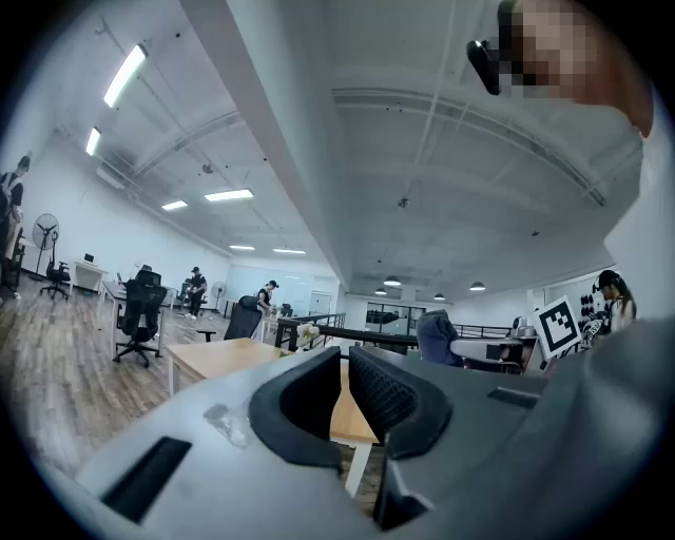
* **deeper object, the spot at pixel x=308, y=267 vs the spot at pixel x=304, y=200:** The spot at pixel x=308, y=267
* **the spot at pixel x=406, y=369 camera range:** 7 cm
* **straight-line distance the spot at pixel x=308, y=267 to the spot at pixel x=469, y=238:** 543 cm
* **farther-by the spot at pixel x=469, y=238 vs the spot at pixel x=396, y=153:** 145 cm
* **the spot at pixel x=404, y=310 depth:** 637 cm
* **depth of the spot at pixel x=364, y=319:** 630 cm
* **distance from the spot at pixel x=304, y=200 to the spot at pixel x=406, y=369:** 168 cm
